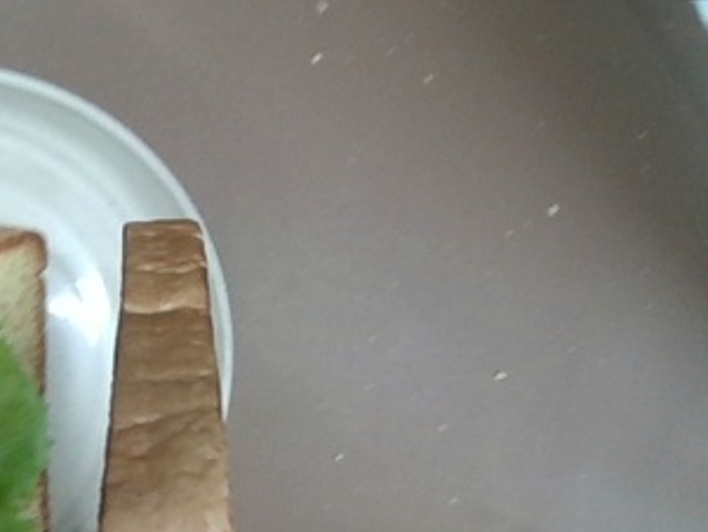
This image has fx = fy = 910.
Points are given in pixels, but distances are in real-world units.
distance from pixel (142, 149) to pixel (471, 213)?
~20.1 cm
which of pixel (186, 12) and pixel (591, 215) does the camera see from farther away
Pixel (591, 215)
Pixel (695, 102) vs pixel (471, 213): is the first one farther from the camera?
Yes
distance camera pixel (706, 1)
~55.8 cm
What's the distance to pixel (92, 507) from the camera position?
~30.7 cm
Say the depth of pixel (142, 149).
~28.5 cm
I'm wondering how far pixel (186, 12) is from pixel (92, 507).
~17.4 cm
